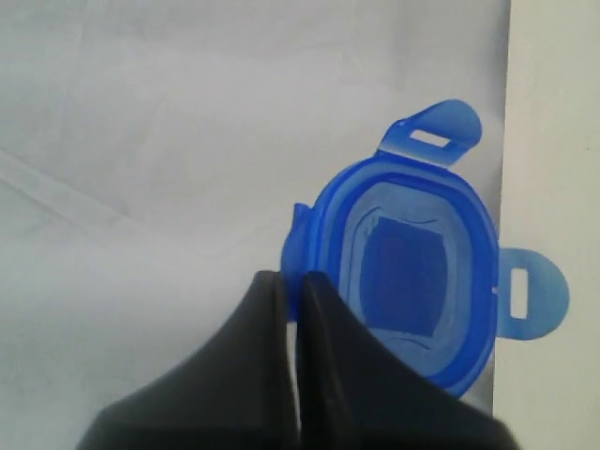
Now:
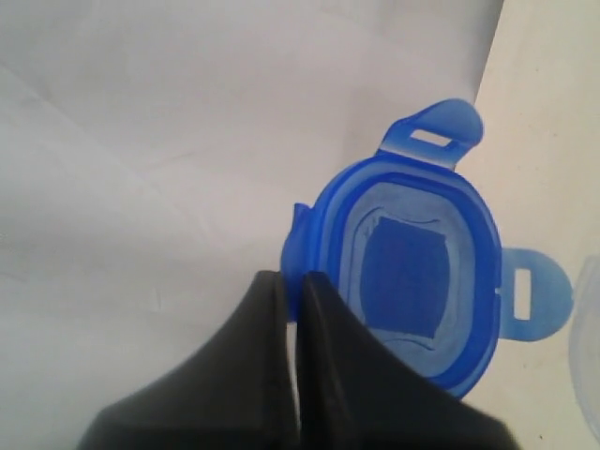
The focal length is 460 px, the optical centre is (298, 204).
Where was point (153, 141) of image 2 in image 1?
[220, 231]
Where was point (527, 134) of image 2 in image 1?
[562, 153]
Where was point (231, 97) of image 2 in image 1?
[279, 178]
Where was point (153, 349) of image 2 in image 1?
hidden
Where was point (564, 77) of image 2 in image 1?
[583, 95]
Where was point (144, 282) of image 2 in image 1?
hidden
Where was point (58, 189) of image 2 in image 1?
[149, 290]
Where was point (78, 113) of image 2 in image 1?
[154, 221]
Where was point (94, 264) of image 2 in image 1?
[189, 351]
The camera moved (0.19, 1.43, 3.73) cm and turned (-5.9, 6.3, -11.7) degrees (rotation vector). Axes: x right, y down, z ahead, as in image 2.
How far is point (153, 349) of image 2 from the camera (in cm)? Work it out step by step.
Same point in image 1: hidden, so can't triangulate
Depth by eye ≈ 42.5 cm
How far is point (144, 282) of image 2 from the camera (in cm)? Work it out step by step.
Same point in image 1: hidden, so can't triangulate
Depth by eye ≈ 41.7 cm
